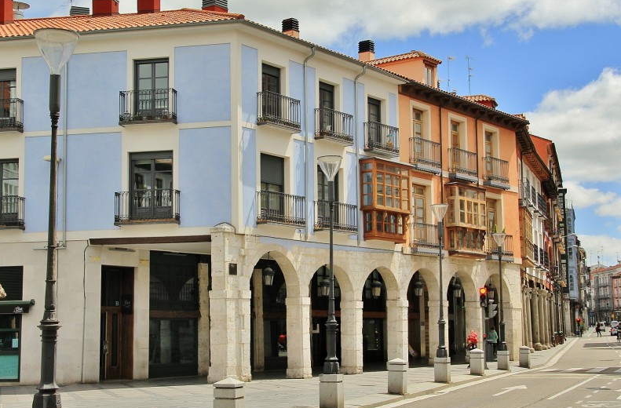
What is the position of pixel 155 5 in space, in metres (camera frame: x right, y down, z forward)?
(-5.63, -7.19, 29.56)

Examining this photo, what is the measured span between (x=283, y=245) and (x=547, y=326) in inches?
1290

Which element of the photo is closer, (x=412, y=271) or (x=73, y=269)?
(x=73, y=269)

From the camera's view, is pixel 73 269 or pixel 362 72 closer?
pixel 73 269

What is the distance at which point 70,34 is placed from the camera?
11.5 meters

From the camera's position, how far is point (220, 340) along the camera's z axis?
79.2 feet

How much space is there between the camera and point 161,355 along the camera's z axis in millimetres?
27258

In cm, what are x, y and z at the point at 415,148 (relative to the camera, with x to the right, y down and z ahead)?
(423, -223, 3306)

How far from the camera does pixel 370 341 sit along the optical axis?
3554cm

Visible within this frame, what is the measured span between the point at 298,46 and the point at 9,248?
11389 millimetres

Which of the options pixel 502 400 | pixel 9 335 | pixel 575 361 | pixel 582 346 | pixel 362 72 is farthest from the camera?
pixel 582 346

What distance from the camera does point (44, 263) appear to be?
82.6ft

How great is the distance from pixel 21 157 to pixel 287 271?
30.3 feet

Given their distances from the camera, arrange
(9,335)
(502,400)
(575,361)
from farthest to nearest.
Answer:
(575,361) > (9,335) > (502,400)

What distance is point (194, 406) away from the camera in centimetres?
1837

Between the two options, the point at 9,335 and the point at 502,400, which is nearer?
the point at 502,400

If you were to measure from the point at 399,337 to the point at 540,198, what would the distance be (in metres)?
25.1

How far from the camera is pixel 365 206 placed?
97.6ft

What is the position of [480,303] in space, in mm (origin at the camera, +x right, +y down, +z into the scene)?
(7347, 4281, 35606)

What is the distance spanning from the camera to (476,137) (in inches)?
1461

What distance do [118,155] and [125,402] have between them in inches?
339

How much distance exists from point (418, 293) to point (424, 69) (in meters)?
9.77

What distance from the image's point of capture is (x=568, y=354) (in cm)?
4762
